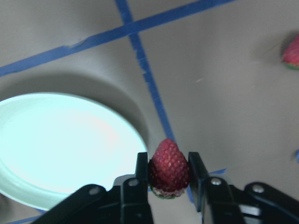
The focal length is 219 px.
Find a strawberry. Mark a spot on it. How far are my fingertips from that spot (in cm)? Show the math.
Where the fingertips would meet: at (168, 164), depth: about 15.9 cm
Strawberry: at (169, 168), depth: about 13.2 cm
Ahead = object depth - fingertip depth = 13.2 - 15.9 = -2.7 cm
Right of the fingertips: about -0.2 cm
Down from the fingertips: about -0.4 cm
Total distance = sqrt(ahead^2 + right^2 + down^2) = sqrt((-2.7)^2 + (-0.2)^2 + (-0.4)^2) = 2.7 cm
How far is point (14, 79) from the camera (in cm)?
21.3
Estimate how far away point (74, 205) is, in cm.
9.3
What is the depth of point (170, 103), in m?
0.247
